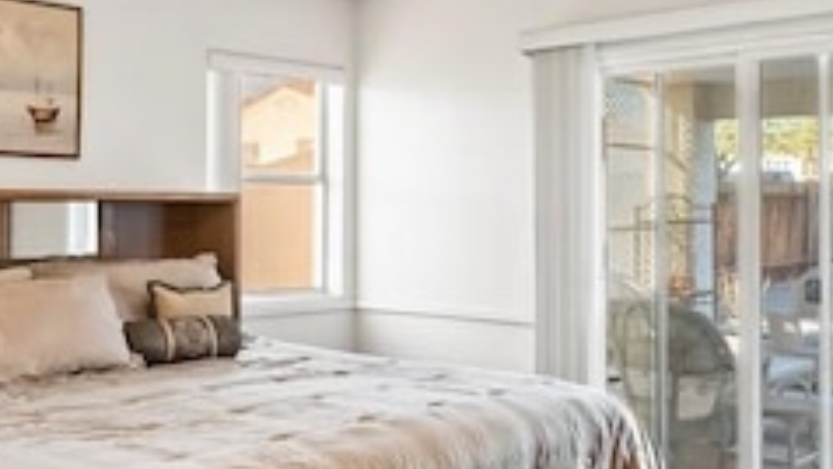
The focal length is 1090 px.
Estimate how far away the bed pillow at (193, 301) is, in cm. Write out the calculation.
Endpoints: (150, 301), (236, 300)
Actual size ≈ 33.7 cm
Size in pixels = √((236 − 150)² + (301 − 300)²) = 86 px
Distance = focal length × actual size / size in pixels = 1090 × 33.7 / 86 = 427.1 cm
